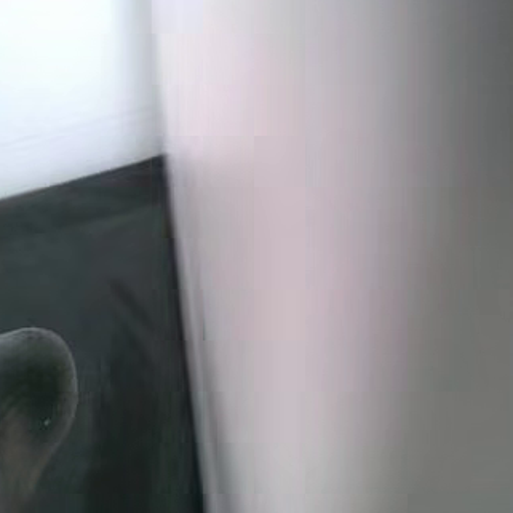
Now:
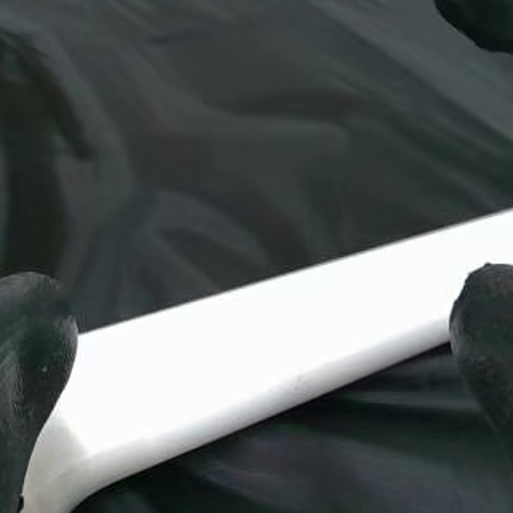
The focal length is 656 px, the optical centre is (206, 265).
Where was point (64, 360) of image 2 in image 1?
on the gripper
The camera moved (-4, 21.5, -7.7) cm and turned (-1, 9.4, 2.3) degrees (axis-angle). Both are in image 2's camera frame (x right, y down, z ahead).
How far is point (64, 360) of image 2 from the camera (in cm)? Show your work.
In image 1: it moves with the camera, so can't triangulate
Depth by eye ≈ 9.7 cm
